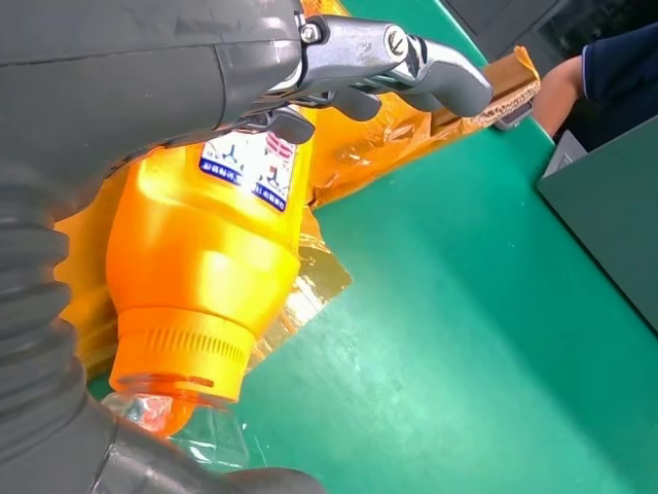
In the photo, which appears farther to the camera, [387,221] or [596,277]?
[596,277]

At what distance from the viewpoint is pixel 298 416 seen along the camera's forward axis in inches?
7.80

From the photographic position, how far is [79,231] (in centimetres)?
16.3

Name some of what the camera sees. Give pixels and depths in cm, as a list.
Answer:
- orange bottle [203, 248]: 14.4 cm

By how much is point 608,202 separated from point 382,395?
30.9 centimetres

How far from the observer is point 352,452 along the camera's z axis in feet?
0.681

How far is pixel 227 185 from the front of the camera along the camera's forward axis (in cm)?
16.0

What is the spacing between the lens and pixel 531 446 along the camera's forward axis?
11.41 inches

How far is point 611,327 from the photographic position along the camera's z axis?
1.384 ft

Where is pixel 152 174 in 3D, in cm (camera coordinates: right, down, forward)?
(-6.1, -2.5, 15.0)

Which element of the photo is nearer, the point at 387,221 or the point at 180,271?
the point at 180,271

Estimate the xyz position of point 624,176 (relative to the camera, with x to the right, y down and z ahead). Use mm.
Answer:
(252, -60, 390)

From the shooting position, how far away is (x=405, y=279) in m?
0.280

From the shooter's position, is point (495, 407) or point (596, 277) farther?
point (596, 277)

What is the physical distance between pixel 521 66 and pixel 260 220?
0.649ft

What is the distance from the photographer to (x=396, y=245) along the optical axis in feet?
0.943

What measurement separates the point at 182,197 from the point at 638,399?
429mm

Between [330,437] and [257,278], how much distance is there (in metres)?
0.096
